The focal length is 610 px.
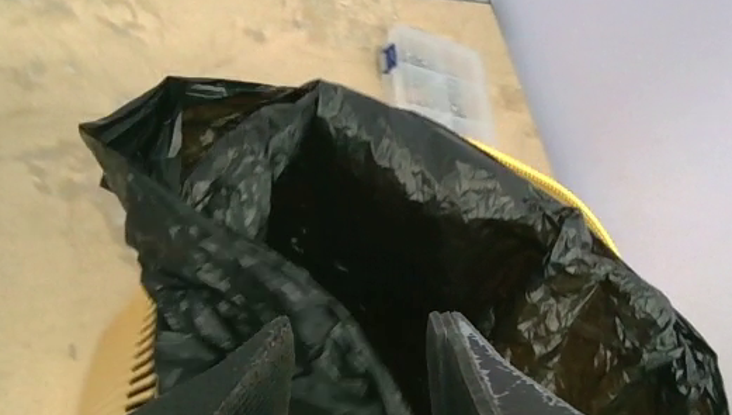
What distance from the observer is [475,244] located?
0.267 m

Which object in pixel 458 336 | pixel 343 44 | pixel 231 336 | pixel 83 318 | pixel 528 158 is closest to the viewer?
pixel 458 336

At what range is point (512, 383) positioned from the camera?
0.335 ft

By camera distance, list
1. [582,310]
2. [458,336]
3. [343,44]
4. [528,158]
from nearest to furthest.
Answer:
1. [458,336]
2. [582,310]
3. [343,44]
4. [528,158]

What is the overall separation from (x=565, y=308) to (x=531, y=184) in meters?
0.060

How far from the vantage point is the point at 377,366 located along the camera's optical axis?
0.603ft

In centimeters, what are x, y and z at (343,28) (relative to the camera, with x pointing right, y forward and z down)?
(-2.5, 69.6, -20.3)

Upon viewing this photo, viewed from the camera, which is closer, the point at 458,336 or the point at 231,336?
the point at 458,336

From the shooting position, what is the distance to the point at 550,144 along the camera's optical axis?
0.864 metres

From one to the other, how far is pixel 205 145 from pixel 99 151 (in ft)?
0.159

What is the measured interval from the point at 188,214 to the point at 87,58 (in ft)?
1.294

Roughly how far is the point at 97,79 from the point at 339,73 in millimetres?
250

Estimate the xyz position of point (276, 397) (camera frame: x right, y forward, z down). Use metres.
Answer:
(-0.018, 0.119, 0.037)

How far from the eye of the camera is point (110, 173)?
8.13 inches

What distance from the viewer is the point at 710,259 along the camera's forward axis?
0.724 meters

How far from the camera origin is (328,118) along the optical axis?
9.65 inches

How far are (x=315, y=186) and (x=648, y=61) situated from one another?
0.644m

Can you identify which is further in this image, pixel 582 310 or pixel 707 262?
pixel 707 262

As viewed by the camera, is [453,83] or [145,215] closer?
[145,215]

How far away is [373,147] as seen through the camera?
0.249 m

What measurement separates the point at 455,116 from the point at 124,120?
20.18 inches

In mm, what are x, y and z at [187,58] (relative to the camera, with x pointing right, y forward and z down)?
(-164, 570, -137)

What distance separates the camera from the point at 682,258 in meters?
0.752
